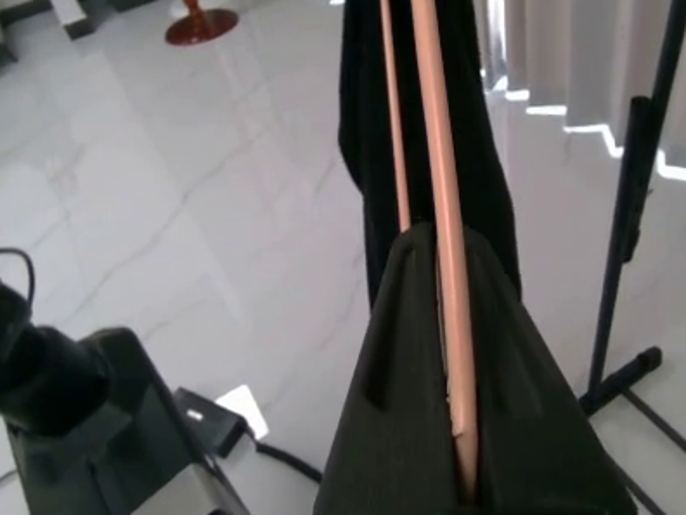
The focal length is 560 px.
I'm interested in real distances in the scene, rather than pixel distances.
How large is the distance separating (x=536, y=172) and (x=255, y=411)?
1.054 metres

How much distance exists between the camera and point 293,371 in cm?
136.5

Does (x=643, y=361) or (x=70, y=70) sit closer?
(x=643, y=361)

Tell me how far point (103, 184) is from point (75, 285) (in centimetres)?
49.8

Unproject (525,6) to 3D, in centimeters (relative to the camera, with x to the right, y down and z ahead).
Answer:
(55.9, -76.6, 165.0)

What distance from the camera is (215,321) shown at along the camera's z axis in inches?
60.66

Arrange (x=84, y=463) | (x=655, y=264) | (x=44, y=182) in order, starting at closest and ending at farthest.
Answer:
(x=84, y=463), (x=655, y=264), (x=44, y=182)

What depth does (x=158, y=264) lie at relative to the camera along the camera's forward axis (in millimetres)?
1761

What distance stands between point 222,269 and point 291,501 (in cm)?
73.6

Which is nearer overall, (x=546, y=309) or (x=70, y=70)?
(x=546, y=309)

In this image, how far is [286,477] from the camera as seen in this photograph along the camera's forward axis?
3.902ft

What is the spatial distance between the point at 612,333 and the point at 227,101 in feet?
5.634

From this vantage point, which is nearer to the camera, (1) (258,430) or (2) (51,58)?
(1) (258,430)

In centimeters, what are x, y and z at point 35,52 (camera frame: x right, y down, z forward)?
(-172.8, -115.6, 328.0)

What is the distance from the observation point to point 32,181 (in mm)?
2323

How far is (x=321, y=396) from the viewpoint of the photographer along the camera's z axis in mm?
1302

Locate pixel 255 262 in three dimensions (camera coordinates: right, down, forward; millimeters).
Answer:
(-248, 16, 1649)

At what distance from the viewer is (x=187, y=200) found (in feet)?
6.355

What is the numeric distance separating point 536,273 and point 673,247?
1.161 ft

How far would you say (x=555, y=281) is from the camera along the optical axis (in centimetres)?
139.3

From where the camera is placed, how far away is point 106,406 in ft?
1.785

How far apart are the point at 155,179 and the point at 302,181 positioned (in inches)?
23.73

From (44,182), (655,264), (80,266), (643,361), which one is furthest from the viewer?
(44,182)
